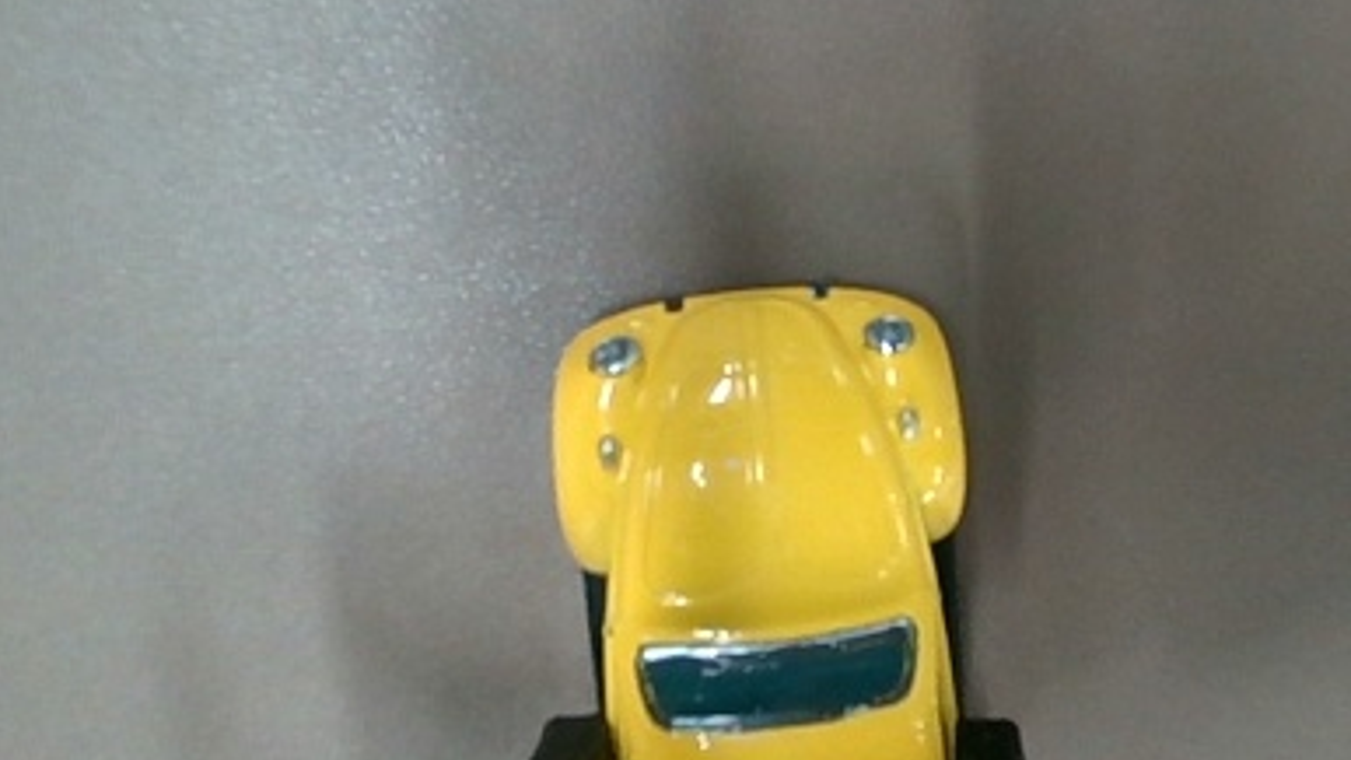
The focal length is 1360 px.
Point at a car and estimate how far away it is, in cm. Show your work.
Location: (768, 688)
Endpoints: (603, 698), (953, 693)
Size in the image = √((953 - 603)² + (698 - 693)²) = 350 px
True size ≈ 3.8 cm
Depth = focal length · true size / size in the image = 1360 · 3.8 / 350 = 14.8 cm
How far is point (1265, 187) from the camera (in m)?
0.175
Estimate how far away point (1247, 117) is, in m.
0.173
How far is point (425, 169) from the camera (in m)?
0.162
